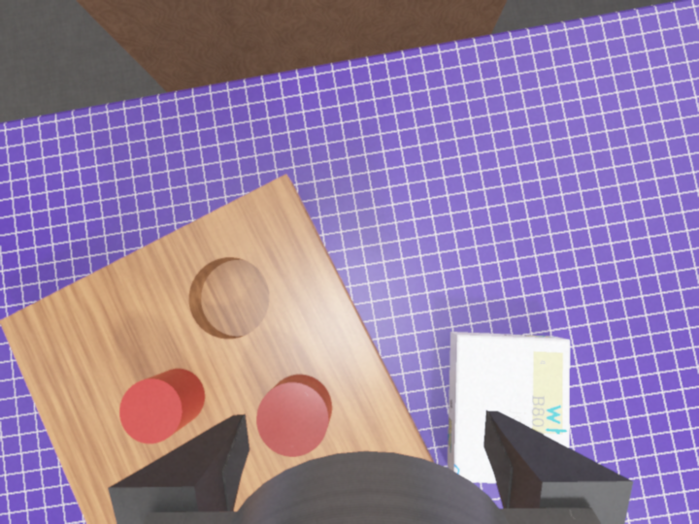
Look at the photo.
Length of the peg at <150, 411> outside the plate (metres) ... 0.025 m
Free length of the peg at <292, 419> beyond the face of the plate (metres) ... 0.020 m
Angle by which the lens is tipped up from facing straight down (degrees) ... 5 deg
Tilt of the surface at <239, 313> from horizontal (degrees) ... 0 deg
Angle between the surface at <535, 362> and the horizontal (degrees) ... 0 deg
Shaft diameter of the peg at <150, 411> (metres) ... 0.025 m
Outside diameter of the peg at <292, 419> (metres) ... 0.029 m
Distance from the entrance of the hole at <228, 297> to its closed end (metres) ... 0.015 m
